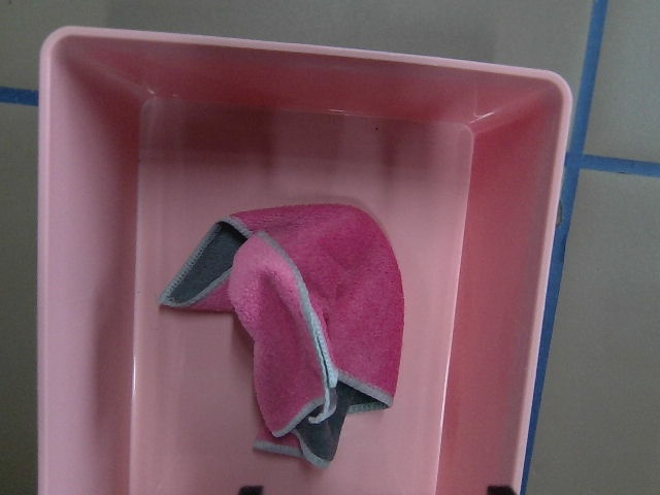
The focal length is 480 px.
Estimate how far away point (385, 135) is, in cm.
32.4
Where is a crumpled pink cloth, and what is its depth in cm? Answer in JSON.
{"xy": [320, 320], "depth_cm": 25.9}
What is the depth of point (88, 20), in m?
0.305
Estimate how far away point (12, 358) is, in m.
0.326
